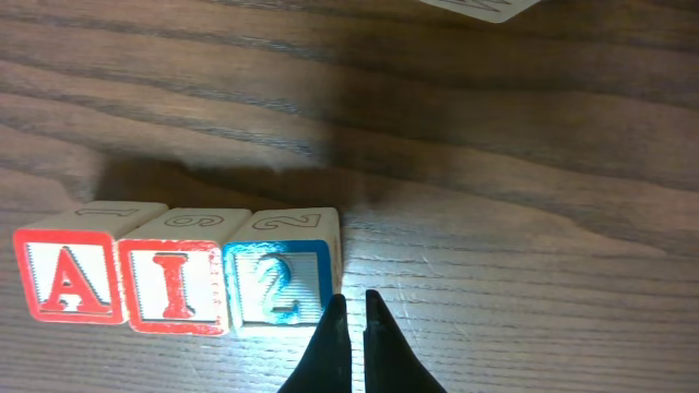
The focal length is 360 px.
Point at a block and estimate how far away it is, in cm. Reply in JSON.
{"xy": [63, 245], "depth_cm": 9.8}
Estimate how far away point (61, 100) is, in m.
0.12
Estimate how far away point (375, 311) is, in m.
0.08
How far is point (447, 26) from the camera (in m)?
0.11
